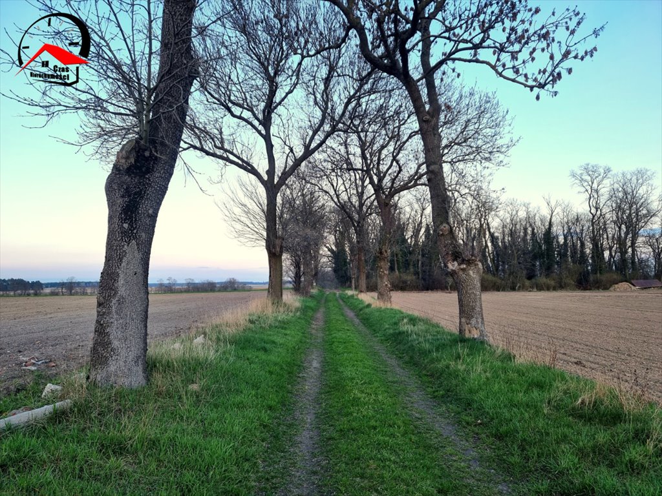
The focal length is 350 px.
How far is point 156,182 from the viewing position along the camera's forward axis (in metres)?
5.62

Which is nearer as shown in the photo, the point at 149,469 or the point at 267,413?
the point at 149,469

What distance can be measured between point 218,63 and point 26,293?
83921 millimetres

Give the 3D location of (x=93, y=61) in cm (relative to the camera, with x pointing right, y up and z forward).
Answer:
(-332, 261, 486)

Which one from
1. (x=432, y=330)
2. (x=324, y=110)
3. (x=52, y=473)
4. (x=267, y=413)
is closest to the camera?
(x=52, y=473)

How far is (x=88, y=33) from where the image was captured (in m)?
4.80

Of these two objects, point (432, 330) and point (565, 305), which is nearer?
point (432, 330)

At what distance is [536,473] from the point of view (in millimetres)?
3639

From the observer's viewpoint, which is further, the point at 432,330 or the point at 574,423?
the point at 432,330

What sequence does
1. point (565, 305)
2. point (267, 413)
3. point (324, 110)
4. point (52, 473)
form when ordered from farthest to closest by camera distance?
point (565, 305), point (324, 110), point (267, 413), point (52, 473)

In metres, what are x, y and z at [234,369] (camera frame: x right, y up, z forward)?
(-1.79, -2.27, 6.46)

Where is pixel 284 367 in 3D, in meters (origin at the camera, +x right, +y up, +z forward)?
(-1.00, -2.60, 7.53)

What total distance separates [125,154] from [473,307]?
8.43m

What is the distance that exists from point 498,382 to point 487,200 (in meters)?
11.9

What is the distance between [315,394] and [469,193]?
13.2 meters

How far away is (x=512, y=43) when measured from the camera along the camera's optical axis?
8.11 meters

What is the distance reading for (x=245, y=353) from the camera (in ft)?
25.7

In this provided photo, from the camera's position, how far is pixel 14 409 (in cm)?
447

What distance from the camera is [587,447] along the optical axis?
12.3 ft

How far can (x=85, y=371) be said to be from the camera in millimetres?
5285

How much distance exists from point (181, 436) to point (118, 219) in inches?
130

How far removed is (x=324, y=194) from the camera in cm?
2952

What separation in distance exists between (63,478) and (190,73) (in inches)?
228
